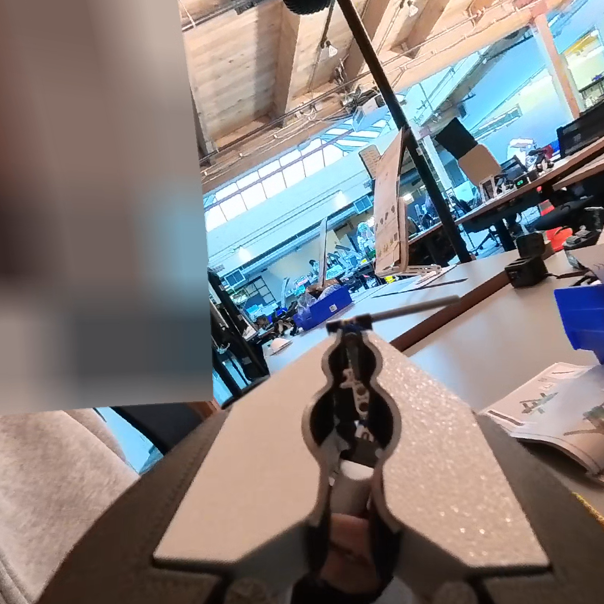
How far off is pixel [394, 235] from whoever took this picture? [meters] 1.406 meters
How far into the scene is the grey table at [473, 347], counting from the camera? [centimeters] 65.7 centimeters
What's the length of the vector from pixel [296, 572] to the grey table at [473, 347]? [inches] 26.1 inches
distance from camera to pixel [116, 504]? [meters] 0.073 meters
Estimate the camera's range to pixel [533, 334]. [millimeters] 563 millimeters
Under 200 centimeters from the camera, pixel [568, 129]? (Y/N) N
